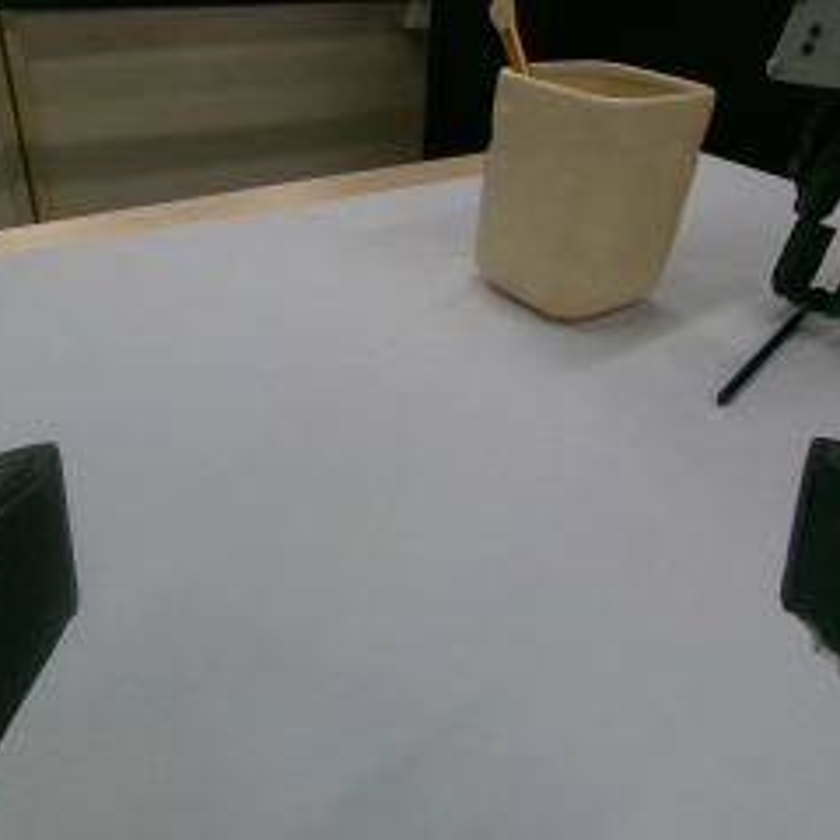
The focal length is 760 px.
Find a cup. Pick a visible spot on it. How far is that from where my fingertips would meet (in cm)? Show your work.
Where the fingertips would meet: pixel (419, 470), depth ~ 11.4 cm
Cup: pixel (596, 124), depth ~ 33.1 cm
Ahead = object depth - fingertip depth = 33.1 - 11.4 = 21.7 cm
Right of the fingertips ~ 9.6 cm
Down from the fingertips ~ -13.7 cm
Total distance = sqrt(ahead**2 + right**2 + down**2) = sqrt(21.7**2 + 9.6**2 + (-13.7)**2) = 27.4 cm
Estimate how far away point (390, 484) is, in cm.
27.6
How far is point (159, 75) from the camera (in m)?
1.469
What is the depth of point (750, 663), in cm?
21.9
